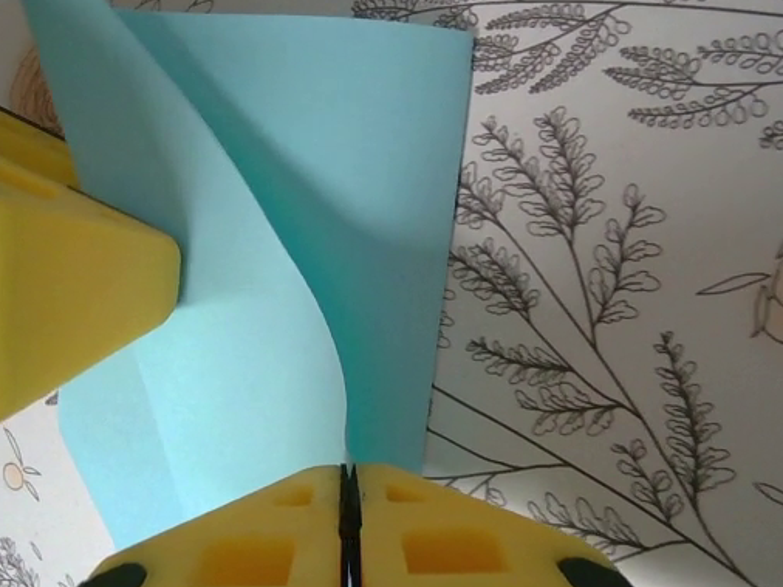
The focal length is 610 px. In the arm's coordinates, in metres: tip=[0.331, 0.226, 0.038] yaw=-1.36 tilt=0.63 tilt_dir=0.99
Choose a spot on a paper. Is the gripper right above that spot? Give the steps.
Paper: pixel (307, 155)
Where the gripper would land: (402, 451)
Gap right in the image ≈ -0.017 m
Gap up in the image ≈ 0.056 m
Image right, in the arm's axes = (cos(yaw), sin(yaw)) = (cos(-1.36), sin(-1.36)) = (0.209, -0.978)
Image up, in the arm's axes = (-sin(yaw), cos(yaw)) = (0.978, 0.209)
Move = gap right × image right + gap up × image up = -0.017 × (0.209, -0.978) + 0.056 × (0.978, 0.209) = (0.051, 0.028) m
New position = tip + move = (0.331, 0.226) + (0.051, 0.028) = (0.382, 0.254) m
Distance to move = √(0.051² + 0.028²) = 0.058 m
Lined up (within 0.02 m)? 0.058 ≥ 0.02, so no
